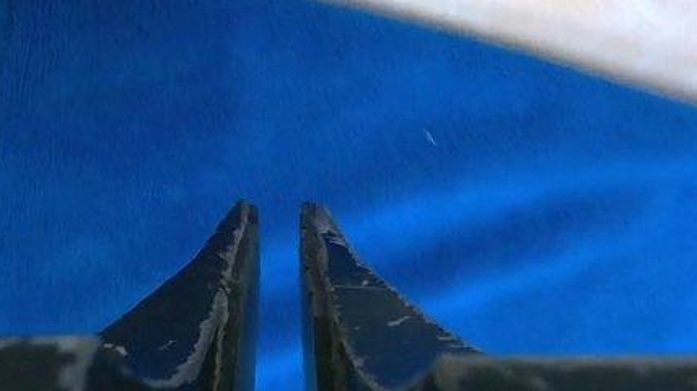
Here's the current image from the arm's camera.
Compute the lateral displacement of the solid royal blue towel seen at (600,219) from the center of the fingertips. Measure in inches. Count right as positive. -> 3.8
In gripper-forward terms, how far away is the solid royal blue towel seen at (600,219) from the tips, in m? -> 0.033
